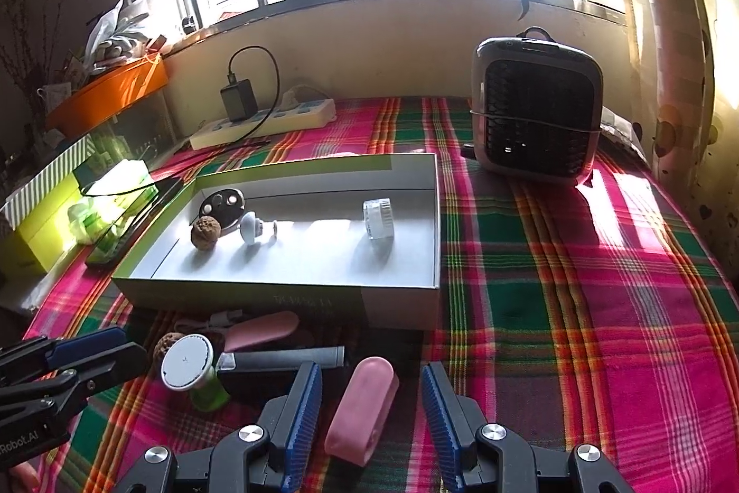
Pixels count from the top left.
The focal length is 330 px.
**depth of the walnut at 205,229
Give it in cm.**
24.1 centimetres

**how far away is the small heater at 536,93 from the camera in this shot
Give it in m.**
0.201 metres

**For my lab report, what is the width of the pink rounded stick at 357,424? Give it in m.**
0.020 metres

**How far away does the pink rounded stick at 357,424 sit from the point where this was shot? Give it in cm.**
12.6 centimetres

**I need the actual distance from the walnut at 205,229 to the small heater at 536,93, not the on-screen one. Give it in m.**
0.293 metres

